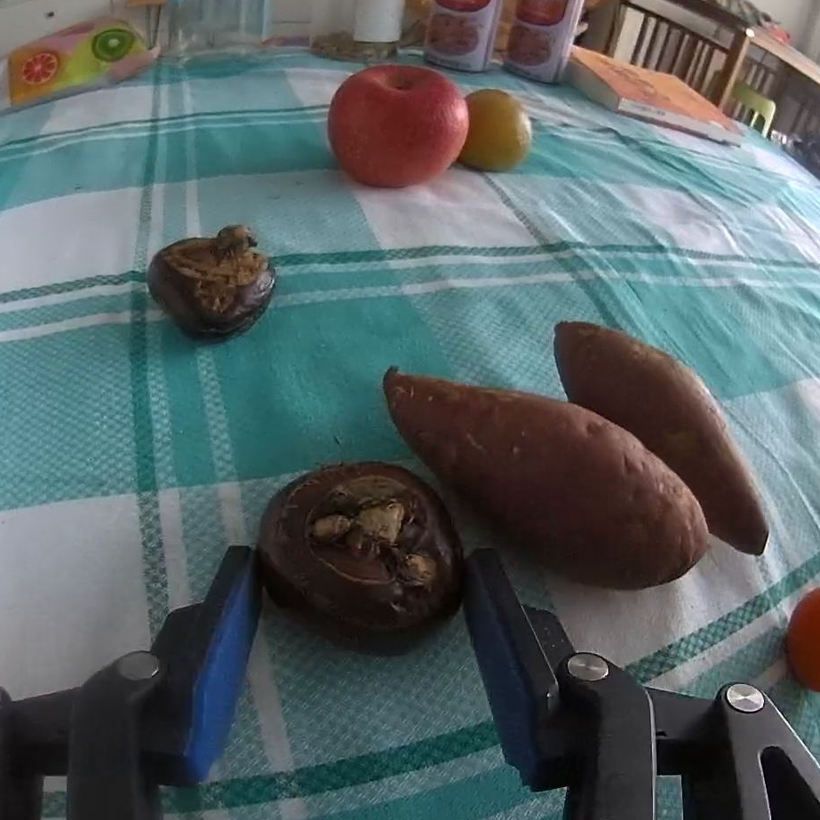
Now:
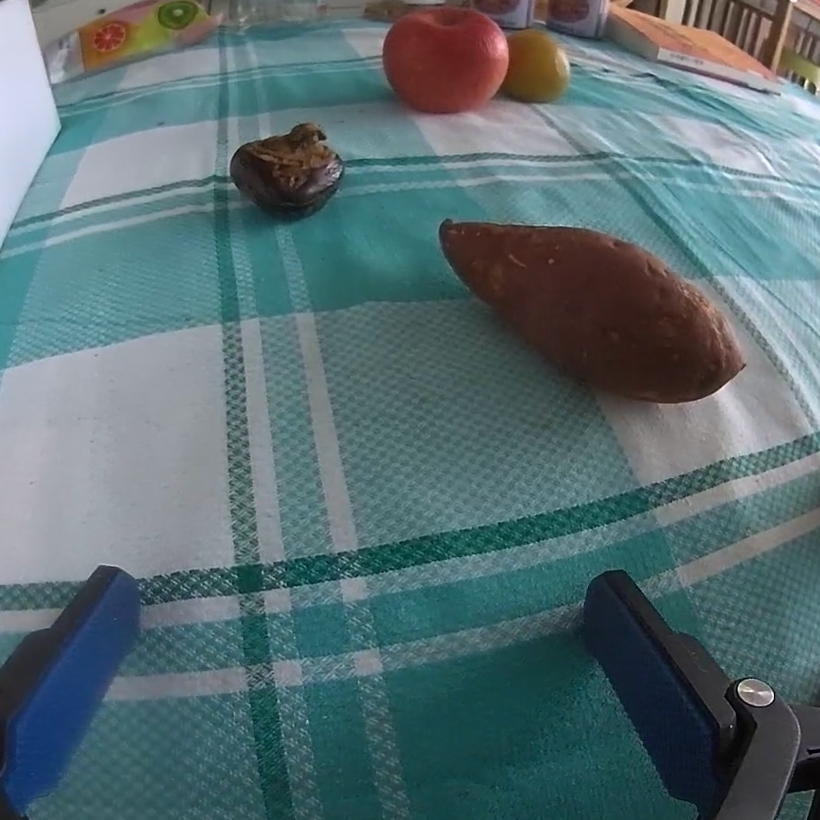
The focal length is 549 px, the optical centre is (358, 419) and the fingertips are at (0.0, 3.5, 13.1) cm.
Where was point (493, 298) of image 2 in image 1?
[442, 472]
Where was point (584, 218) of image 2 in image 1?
[541, 336]
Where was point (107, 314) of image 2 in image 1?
[13, 465]
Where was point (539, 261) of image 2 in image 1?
[502, 448]
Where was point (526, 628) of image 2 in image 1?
out of view
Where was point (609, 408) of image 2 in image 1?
[559, 591]
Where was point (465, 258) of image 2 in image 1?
[412, 425]
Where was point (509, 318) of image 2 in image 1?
[457, 489]
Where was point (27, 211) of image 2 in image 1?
out of view
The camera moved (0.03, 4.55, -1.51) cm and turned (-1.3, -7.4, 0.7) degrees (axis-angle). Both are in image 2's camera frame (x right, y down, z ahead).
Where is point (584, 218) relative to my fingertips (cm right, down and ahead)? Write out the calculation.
Same point in image 1: (541, 336)
Lens distortion: too large to triangulate
Depth by eye ≈ 19.9 cm
Right of the camera ≈ 9.2 cm
Down from the camera ≈ -8.2 cm
Offset = (right, down, depth) - fingertips = (9.2, -8.2, 19.9) - (0.0, 3.5, 13.1) = (9.2, -11.7, 6.8) cm
Would closing now pinch that exact spot? no
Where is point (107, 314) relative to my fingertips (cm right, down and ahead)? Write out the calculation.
Same point in image 1: (13, 465)
Lens distortion: too large to triangulate
Depth by eye ≈ 16.5 cm
Right of the camera ≈ -8.2 cm
Down from the camera ≈ -3.4 cm
Offset = (right, down, depth) - fingertips = (-8.2, -3.4, 16.5) - (0.0, 3.5, 13.1) = (-8.2, -6.9, 3.4) cm
Would closing now pinch that exact spot? no
